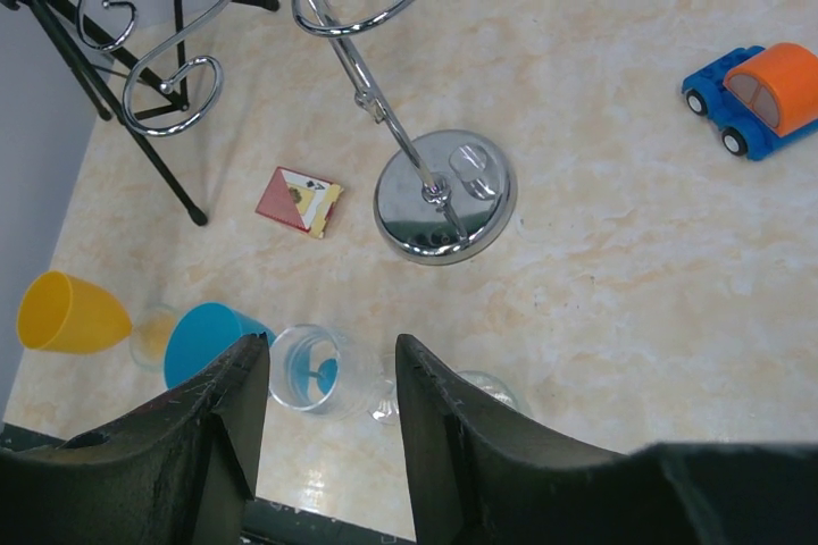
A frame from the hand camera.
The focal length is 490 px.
Input: Does the blue cup at pixel (x=211, y=326) appear on the left or right relative to the tool tip?
Output: left
Input: So is the toy car at pixel (x=753, y=91) left of the fingers, or right of them?
Output: right
Input: Depth estimate for the toy car at pixel (x=753, y=91), please.
Output: 36.5 cm
Input: From the fingertips, how far forward (along the gripper axis) is the blue cup at pixel (x=211, y=326)?
Output: 15.0 cm
